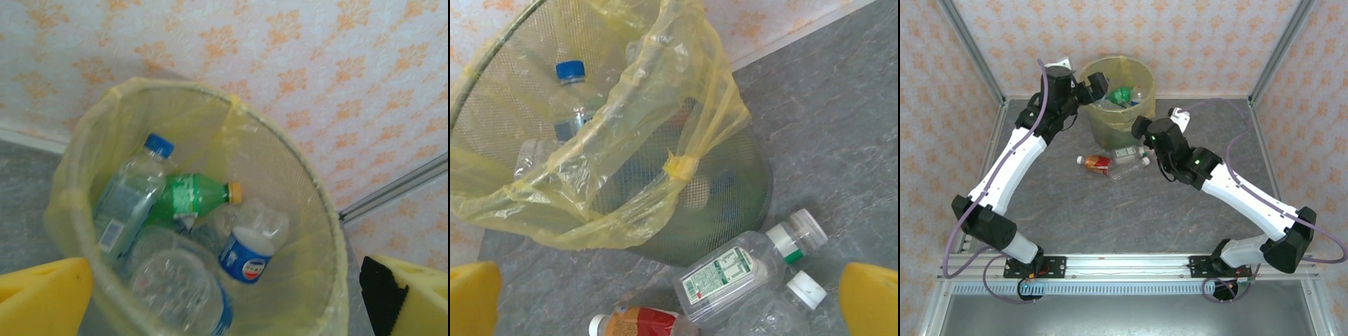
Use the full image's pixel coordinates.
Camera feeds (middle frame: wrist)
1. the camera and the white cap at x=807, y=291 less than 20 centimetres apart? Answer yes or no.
No
